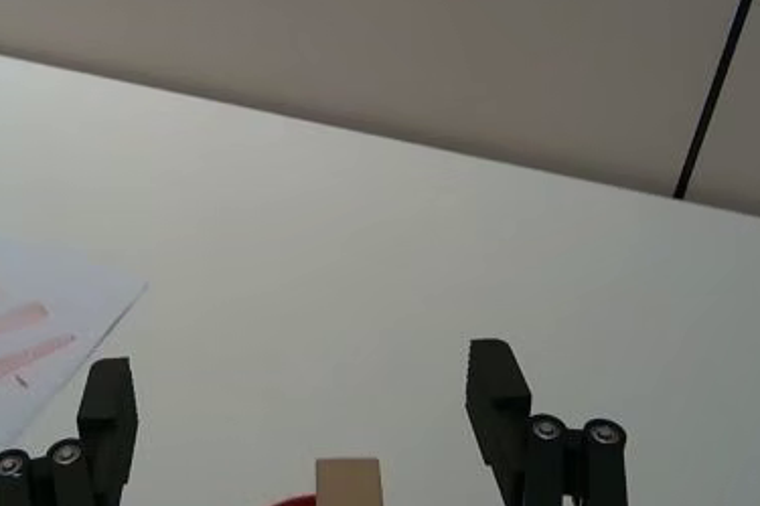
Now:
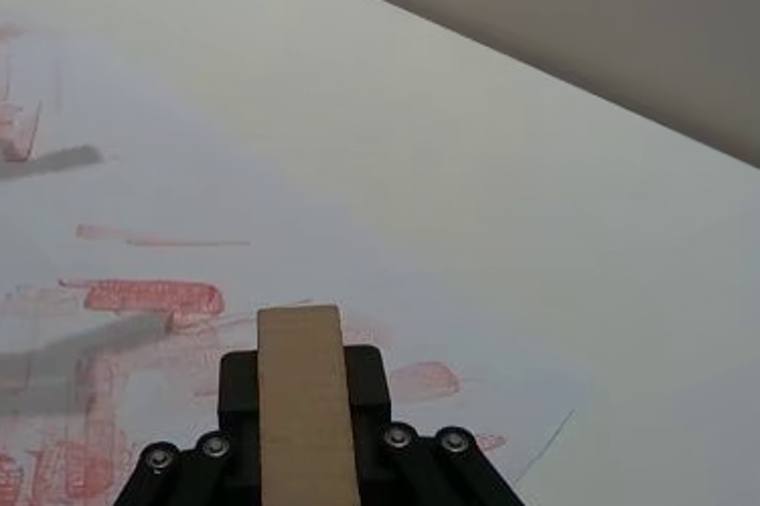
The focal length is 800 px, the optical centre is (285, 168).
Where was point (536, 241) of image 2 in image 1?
[119, 206]
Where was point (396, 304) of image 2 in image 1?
[7, 273]
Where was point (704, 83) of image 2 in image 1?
[252, 66]
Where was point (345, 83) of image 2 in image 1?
out of view
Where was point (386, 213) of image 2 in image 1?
[5, 215]
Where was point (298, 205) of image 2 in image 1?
out of view
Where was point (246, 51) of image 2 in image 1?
out of view
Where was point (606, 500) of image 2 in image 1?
[148, 355]
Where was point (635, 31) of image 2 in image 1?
[197, 40]
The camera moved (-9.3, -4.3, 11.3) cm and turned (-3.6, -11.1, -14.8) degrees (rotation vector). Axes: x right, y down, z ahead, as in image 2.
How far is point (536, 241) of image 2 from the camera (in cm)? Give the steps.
In image 1: (119, 206)
Lens distortion: small
Without the rotation = (119, 206) rotated by (3.6, 11.1, 14.8) degrees = (277, 133)
Shift in x = 277 − 536 = -259 px
Pixels from centre = 277 − 285 = -8 px
Depth = (focal length × move right − pixels from centre × move ahead) ÷ shift = (800 × (-9.3) − (-8) × 11.3) ÷ (-259) = (-7440 − (-90.4)) ÷ (-259) = -7349.6 ÷ (-259) = 28.4 cm
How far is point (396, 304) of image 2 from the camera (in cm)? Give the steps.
In image 1: (7, 273)
Lens distortion: small
Without the rotation = (7, 273) rotated by (3.6, 11.1, 14.8) degrees = (161, 168)
Shift in x = 161 − 396 = -235 px
Pixels from centre = 161 − 285 = -124 px
Depth = (focal length × move right − pixels from centre × move ahead) ÷ shift = (800 × (-9.3) − (-124) × 11.3) ÷ (-235) = (-7440 − (-1401.2)) ÷ (-235) = -6038.8 ÷ (-235) = 25.7 cm
